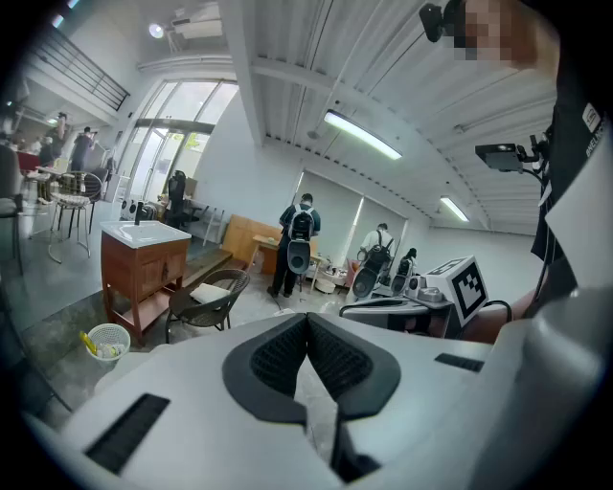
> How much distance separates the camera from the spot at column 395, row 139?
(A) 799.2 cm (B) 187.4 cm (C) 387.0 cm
(B)
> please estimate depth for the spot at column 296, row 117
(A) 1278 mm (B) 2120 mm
(B)
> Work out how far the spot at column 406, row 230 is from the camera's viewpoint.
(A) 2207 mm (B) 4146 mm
(B)
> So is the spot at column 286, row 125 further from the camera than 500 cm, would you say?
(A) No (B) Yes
(A)
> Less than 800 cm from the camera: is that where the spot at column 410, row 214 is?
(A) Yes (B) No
(A)
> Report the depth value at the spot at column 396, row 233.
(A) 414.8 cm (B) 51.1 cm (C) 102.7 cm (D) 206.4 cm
(A)
